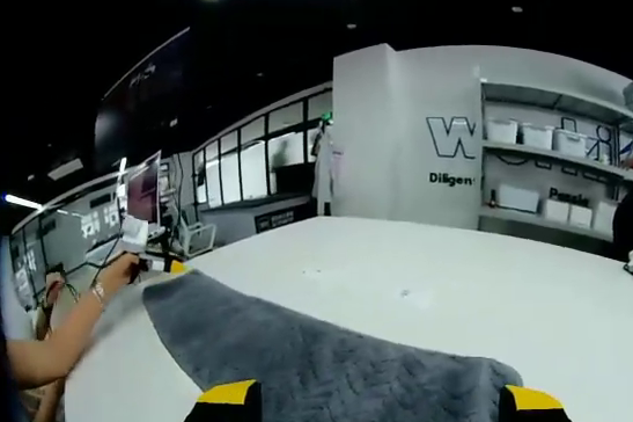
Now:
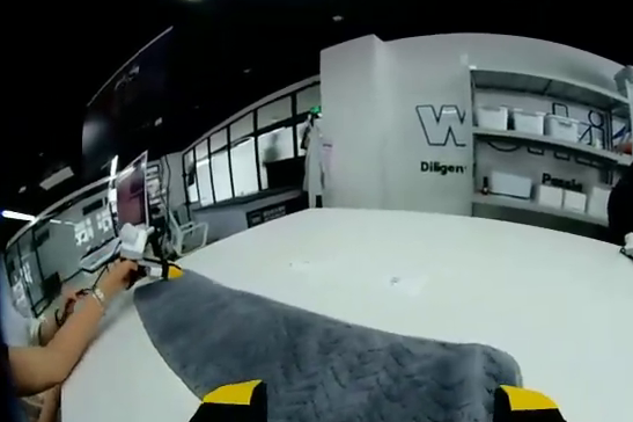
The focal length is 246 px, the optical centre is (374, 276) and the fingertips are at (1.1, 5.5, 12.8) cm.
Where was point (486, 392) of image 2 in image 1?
[491, 402]
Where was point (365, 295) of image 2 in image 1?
[377, 306]
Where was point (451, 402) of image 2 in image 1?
[460, 410]
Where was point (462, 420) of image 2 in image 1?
out of view
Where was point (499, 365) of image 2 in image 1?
[503, 377]
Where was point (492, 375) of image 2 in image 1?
[497, 387]
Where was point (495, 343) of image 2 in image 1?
[499, 358]
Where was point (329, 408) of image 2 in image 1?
[344, 413]
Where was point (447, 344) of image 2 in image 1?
[456, 357]
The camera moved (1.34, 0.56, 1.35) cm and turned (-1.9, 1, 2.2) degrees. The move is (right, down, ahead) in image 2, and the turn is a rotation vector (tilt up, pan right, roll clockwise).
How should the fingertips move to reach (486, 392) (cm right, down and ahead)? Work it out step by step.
In image 1: (491, 402)
Lens distortion: too large to triangulate
Depth by eye ≈ 17.6 cm
Right of the camera ≈ 9.5 cm
Down from the camera ≈ 9.8 cm
Offset = (right, down, depth) − fingertips = (9.5, 9.8, 17.6) − (1.1, 5.5, 12.8) = (8.4, 4.3, 4.8) cm
Between the fingers? no
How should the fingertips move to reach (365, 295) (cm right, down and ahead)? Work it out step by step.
In image 1: (377, 306)
Lens distortion: small
Without the rotation = (377, 306) rotated by (1.9, -1, -2.2) degrees = (374, 298)
Disparity in x = 374 − 365 = 9 px, too small to triangulate
Depth by eye ≈ 37.4 cm
Right of the camera = (x − centre x) × depth / focal length = (365 − 374) × 37.4 / 246 = -1.4 cm
Down from the camera = (y − centre y) × depth / focal length = (295 − 276) × 37.4 / 246 = 2.9 cm
Offset = (right, down, depth) − fingertips = (-1.4, 2.9, 37.4) − (1.1, 5.5, 12.8) = (-2.5, -2.6, 24.6) cm
Between the fingers? no
